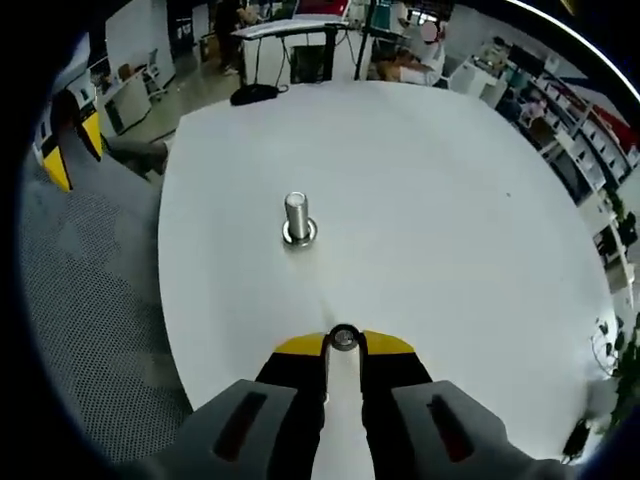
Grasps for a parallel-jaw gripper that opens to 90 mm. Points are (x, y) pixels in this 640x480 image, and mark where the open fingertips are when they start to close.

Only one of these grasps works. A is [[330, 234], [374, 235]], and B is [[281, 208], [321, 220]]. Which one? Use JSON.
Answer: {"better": "B", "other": "misses"}

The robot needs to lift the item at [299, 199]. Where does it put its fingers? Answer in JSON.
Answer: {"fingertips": [[276, 222], [319, 219]]}

